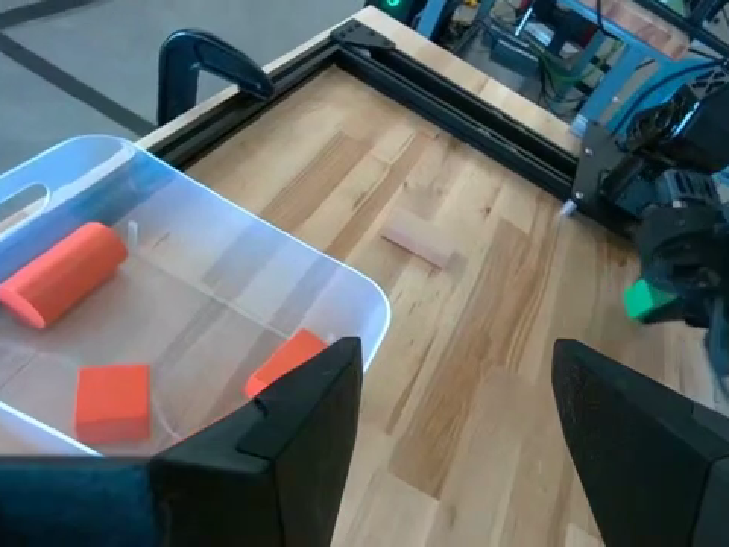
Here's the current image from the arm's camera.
lateral/vertical alignment correction for the red block at [111, 418]
Answer:
158 mm left, 86 mm down
How far are the pincers' tips from the cylinder at [44, 289]?
Answer:
Approximately 257 mm
Moving forward 120 mm along where it's aimed, does the hand stay short of the red block at [111, 418]? (Y/N)
Answer:
N
